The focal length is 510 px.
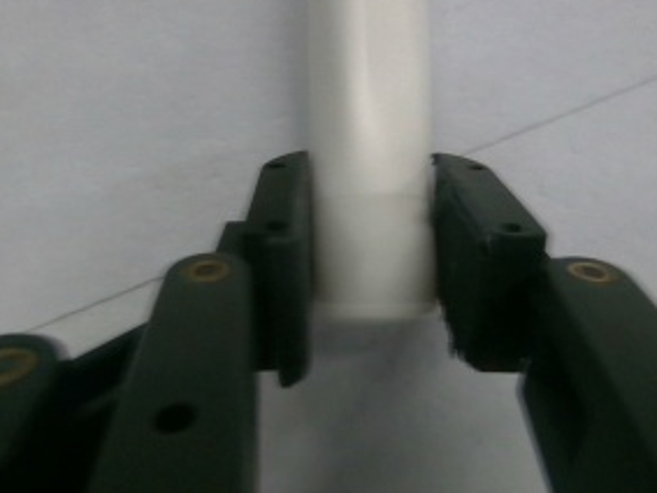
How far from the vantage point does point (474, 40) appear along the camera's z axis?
4.48 inches

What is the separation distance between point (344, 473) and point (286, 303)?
0.049 metres

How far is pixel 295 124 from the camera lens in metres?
0.109

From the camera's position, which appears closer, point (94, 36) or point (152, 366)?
point (152, 366)

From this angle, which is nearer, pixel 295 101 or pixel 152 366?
pixel 152 366

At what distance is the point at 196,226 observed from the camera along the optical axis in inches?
4.26

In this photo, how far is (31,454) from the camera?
5.5cm

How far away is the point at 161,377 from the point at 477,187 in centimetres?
6.1

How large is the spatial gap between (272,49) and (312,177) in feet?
0.108

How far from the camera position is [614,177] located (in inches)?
4.48

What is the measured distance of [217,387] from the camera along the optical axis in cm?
5.8

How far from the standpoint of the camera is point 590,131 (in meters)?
0.114

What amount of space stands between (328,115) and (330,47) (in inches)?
0.52

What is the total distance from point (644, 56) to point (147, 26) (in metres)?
0.114

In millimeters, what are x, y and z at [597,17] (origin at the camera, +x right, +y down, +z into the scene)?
(63, -54, 116)

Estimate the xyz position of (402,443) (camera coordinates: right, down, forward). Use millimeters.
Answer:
(16, 42, 107)

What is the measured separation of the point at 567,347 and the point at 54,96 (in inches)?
4.32

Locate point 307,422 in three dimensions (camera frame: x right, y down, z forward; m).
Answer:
(-0.004, 0.037, 0.106)

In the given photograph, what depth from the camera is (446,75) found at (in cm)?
11.3

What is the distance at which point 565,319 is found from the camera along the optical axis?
7.0 cm

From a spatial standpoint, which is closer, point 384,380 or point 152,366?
point 152,366
